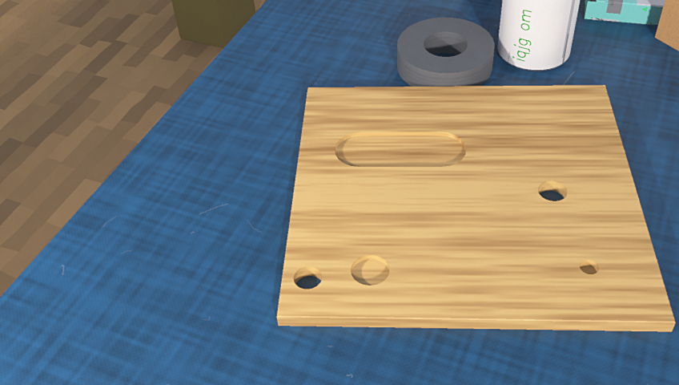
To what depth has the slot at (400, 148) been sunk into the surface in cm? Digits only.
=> 0.3
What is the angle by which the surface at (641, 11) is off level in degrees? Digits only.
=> 90
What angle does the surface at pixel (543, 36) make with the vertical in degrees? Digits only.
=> 0
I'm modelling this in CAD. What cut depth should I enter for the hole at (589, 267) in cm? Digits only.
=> 0.5
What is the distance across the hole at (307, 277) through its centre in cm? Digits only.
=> 1.6
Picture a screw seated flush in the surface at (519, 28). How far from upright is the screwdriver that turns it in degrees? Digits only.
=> 90
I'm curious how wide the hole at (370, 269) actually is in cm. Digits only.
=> 2.2
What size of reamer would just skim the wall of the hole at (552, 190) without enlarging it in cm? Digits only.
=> 1.8
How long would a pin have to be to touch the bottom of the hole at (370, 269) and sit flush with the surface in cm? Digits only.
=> 0.4
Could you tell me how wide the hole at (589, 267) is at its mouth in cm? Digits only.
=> 1.0
